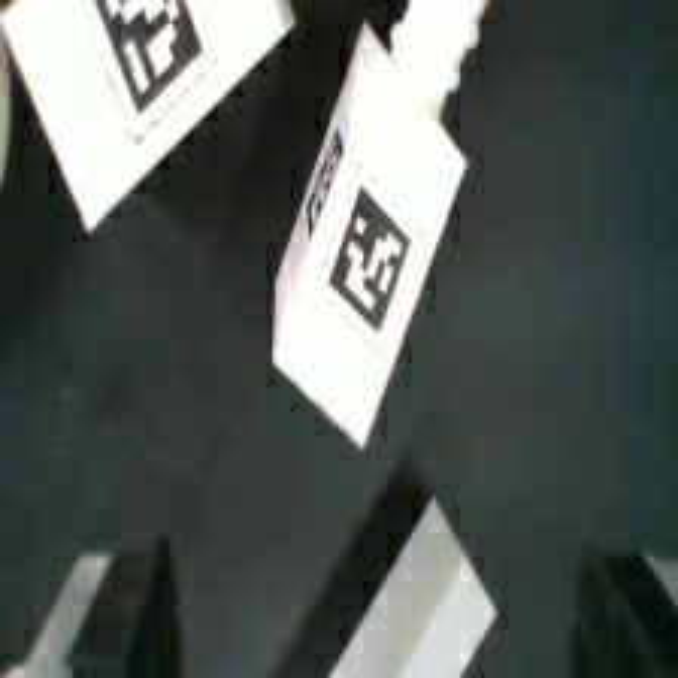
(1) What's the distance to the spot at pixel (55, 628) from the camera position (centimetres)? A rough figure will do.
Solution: Looks like 7 centimetres.
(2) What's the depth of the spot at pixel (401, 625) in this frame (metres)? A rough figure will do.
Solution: About 0.19 metres from the camera.
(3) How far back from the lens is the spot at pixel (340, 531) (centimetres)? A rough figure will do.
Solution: 20 centimetres.
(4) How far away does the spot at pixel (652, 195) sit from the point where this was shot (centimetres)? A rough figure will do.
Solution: I'd estimate 21 centimetres.
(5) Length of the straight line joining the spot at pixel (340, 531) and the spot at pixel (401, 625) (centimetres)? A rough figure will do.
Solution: Around 3 centimetres.
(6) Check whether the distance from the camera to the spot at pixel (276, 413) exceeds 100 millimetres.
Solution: Yes.
